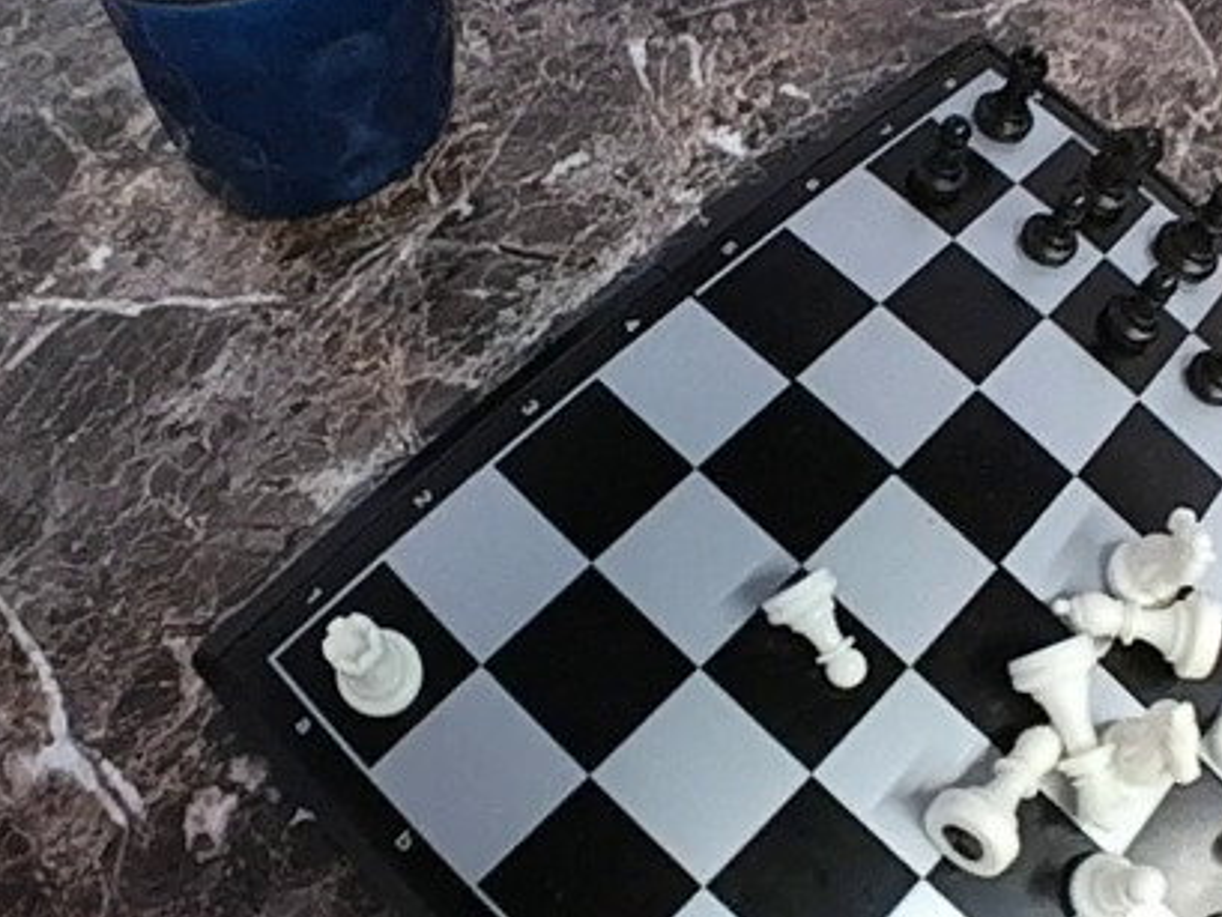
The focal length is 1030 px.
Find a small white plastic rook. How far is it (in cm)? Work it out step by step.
Location: (805, 607)
Edge pixels: (794, 587), (855, 686)
Span in pixels = √((855 − 794)² + (686 − 587)²) = 116 px
True span ≈ 2.4 cm
Distance from the camera = focal length × true span / span in pixels = 1030 × 2.4 / 116 = 21.3 cm
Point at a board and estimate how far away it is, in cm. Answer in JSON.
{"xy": [652, 831], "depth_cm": 19.7}
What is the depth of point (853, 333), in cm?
24.1
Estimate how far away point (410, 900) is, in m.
0.19
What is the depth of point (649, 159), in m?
0.27
